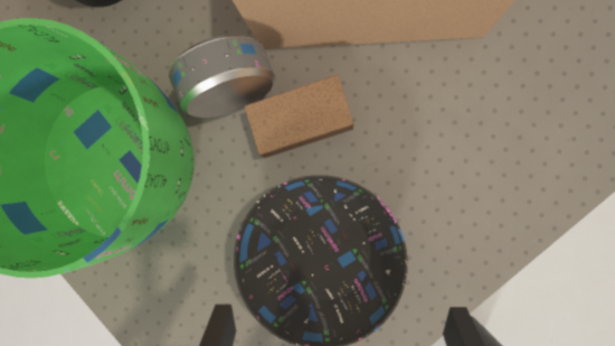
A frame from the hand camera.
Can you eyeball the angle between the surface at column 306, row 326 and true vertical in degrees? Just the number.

27

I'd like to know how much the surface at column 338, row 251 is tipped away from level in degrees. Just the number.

0

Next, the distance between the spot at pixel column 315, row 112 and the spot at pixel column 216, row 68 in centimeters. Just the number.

9.3

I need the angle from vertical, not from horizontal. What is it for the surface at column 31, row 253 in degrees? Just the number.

3

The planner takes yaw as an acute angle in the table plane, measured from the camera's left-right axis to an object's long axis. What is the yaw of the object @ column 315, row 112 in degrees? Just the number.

17

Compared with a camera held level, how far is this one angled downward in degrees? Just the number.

82

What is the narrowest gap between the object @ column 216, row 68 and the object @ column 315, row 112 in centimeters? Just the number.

0.5

